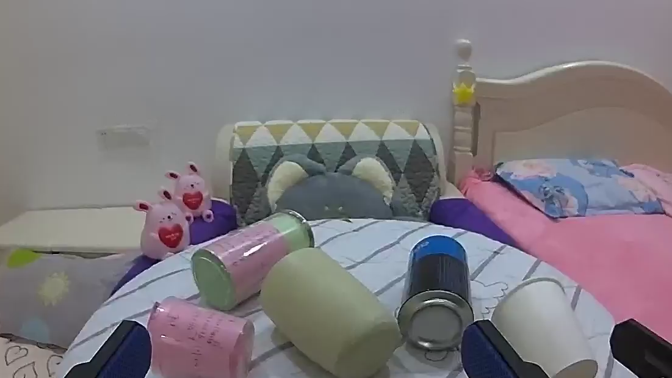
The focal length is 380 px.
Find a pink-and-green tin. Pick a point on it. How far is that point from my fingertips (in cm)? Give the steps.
Where the fingertips would meet: pixel (302, 312), depth ≈ 13.1 cm
Pink-and-green tin: pixel (250, 264), depth ≈ 36.7 cm
Forward = object depth − fingertip depth = 36.7 − 13.1 = 23.6 cm
Right of the fingertips ≈ -5.2 cm
Down from the fingertips ≈ 1.5 cm
Distance = √(forward² + right² + down²) = √(23.6² + (-5.2)² + 1.5²) = 24.2 cm
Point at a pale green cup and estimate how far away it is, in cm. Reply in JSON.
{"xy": [329, 323], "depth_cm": 26.7}
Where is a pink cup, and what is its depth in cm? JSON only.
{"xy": [199, 350], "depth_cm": 24.5}
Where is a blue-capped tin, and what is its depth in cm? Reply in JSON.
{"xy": [434, 290], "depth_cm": 28.6}
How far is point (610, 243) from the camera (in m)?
0.76
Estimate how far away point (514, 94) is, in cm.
120.6
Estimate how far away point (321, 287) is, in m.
0.29
